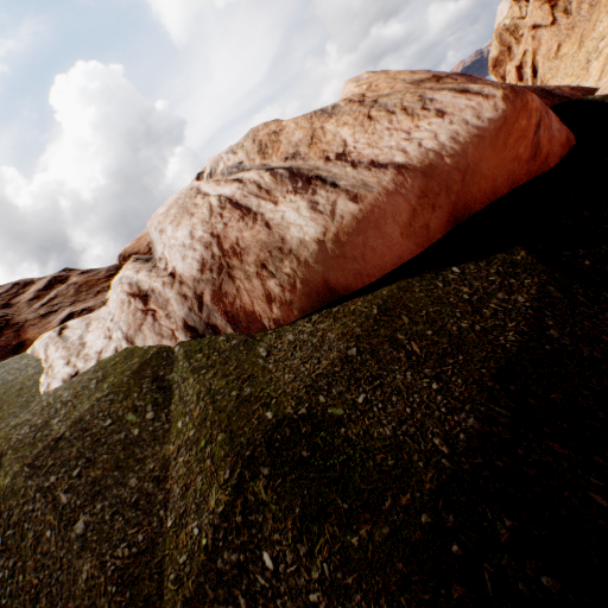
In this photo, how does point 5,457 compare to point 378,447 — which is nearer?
point 378,447

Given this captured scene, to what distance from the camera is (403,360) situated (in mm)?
3174

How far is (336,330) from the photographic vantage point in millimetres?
3561

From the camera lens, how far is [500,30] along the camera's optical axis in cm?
4503

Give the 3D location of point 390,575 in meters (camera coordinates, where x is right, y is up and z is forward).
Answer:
(0.51, -1.60, 2.18)

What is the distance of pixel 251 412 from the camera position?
10.2 ft

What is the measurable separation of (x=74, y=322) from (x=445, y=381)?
521 cm

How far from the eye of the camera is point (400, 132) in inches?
190

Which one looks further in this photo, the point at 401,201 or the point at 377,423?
the point at 401,201

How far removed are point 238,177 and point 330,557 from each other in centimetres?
476

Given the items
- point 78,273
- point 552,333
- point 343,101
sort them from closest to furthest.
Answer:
point 552,333 → point 343,101 → point 78,273

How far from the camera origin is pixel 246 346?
3756mm

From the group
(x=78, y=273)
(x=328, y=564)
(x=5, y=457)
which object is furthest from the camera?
(x=78, y=273)

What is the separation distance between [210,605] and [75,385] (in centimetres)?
272

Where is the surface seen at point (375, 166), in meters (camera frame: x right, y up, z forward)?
(0.87, 1.64, 4.56)

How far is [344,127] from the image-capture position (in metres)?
5.52

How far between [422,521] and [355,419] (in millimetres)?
807

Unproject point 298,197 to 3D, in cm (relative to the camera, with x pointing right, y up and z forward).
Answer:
(-5, 129, 465)

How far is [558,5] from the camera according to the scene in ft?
97.5

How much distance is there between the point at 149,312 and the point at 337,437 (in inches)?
109

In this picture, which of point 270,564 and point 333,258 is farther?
point 333,258

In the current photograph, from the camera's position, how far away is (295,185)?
4.87 meters

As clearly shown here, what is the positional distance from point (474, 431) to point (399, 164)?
3105 mm
